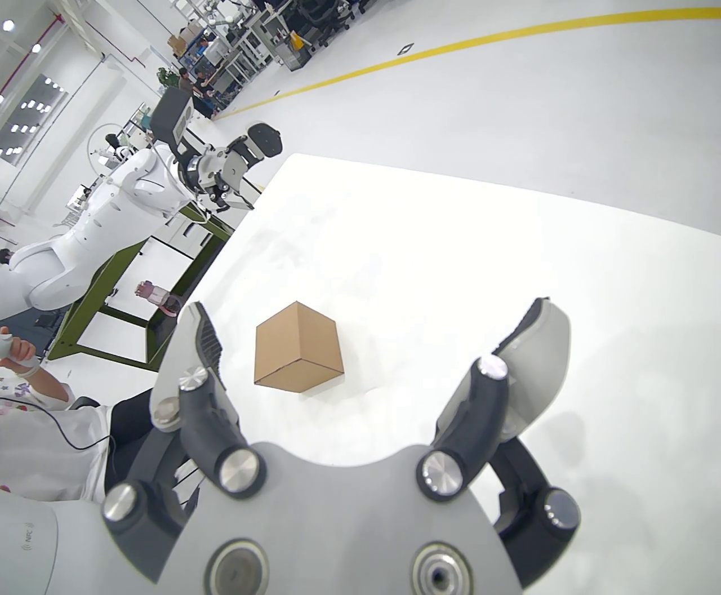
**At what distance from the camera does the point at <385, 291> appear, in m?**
0.369

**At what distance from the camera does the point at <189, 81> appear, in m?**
4.168

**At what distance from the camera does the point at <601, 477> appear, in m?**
0.172

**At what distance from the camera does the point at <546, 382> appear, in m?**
0.077

